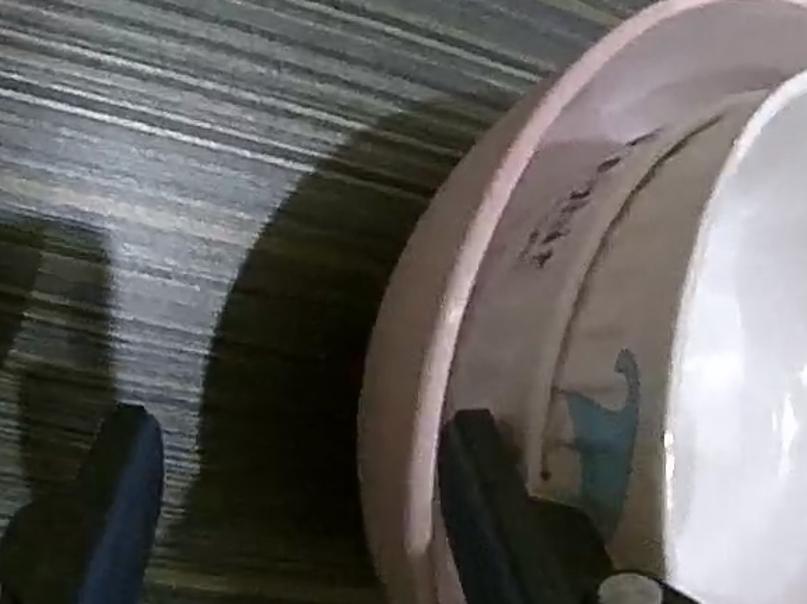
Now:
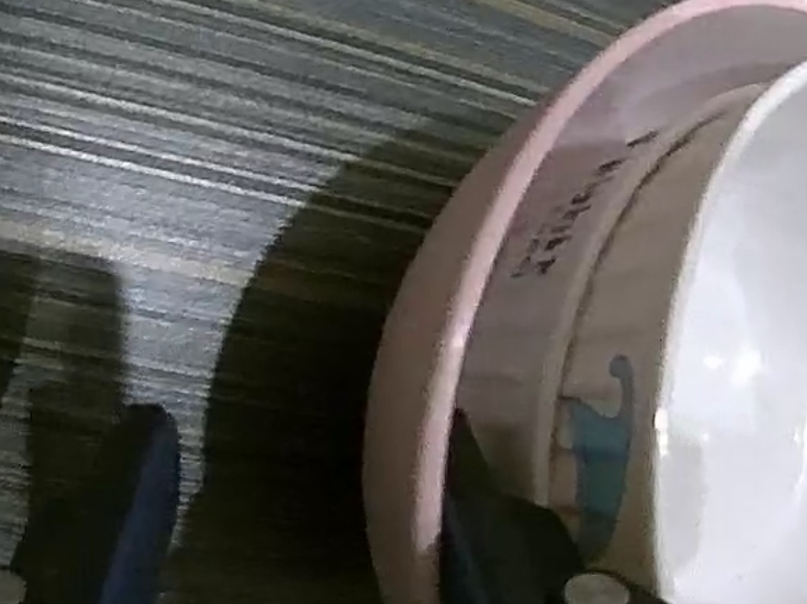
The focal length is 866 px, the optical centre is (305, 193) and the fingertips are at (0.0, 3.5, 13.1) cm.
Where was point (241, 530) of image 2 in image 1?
[235, 487]
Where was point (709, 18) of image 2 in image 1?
[710, 9]
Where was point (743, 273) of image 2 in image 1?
[738, 276]
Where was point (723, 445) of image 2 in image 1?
[709, 435]
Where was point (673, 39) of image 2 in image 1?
[674, 29]
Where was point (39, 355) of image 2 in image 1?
[47, 310]
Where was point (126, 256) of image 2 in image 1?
[134, 215]
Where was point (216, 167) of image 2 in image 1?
[224, 129]
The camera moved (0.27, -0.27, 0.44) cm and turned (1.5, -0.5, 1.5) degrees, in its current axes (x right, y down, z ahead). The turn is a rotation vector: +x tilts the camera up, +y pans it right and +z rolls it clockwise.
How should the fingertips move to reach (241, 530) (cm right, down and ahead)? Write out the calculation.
Same point in image 1: (235, 487)
Lens distortion: too large to triangulate
Estimated depth ≈ 17.1 cm
Right of the camera ≈ -1.3 cm
Down from the camera ≈ 7.0 cm
From the fingertips = (right, down, depth) - fingertips = (-1.3, 7.0, 17.1) - (0.0, 3.5, 13.1) = (-1.3, 3.5, 4.0) cm
Would closing now pinch that exact spot? no
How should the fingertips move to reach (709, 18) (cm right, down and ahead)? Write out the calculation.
Same point in image 1: (710, 9)
Lens distortion: too large to triangulate
Estimated depth ≈ 11.8 cm
Right of the camera ≈ 6.1 cm
Down from the camera ≈ -2.6 cm
From the fingertips = (right, down, depth) - fingertips = (6.1, -2.6, 11.8) - (0.0, 3.5, 13.1) = (6.1, -6.1, -1.3) cm
Would closing now pinch that exact spot? no
